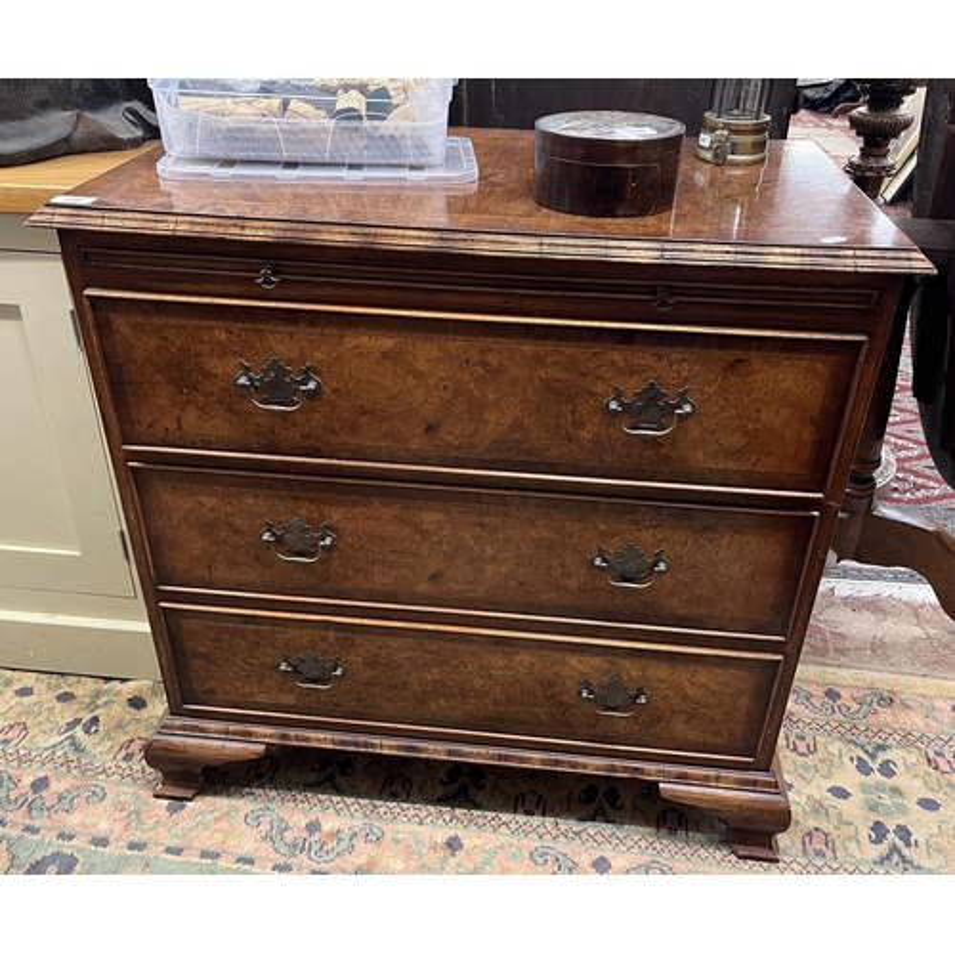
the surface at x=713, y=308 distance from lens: 126.2 centimeters
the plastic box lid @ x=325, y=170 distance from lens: 139.3 centimeters
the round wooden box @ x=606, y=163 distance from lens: 126.5 centimeters
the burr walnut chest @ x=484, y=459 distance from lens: 136.7 centimeters
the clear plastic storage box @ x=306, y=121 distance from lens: 138.2 centimeters
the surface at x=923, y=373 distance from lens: 170.4 centimeters
